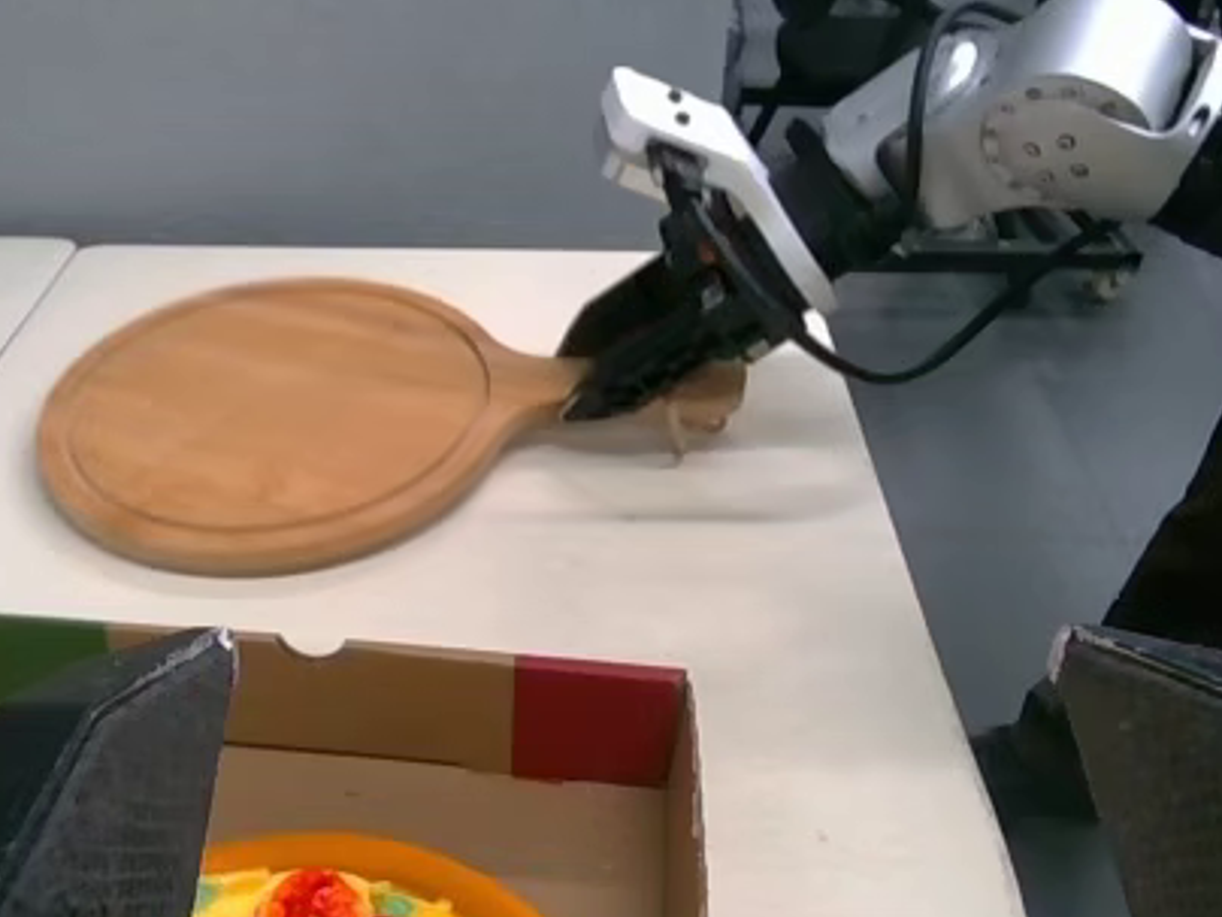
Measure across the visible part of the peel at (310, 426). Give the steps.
True size ≈ 20.8 cm
Endpoints: (37, 426), (552, 426)
Apparent size = 552 − 37 = 515 px
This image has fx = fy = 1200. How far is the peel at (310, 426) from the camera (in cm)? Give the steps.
Depth = focal length × true size / apparent size = 1200 × 20.8 / 515 = 48.5 cm
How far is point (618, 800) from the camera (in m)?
0.348
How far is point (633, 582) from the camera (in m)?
0.428
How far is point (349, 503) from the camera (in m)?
0.443
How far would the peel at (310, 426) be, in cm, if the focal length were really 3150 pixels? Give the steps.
Depth = focal length × true size / apparent size = 3150 × 20.8 / 515 = 127.2 cm
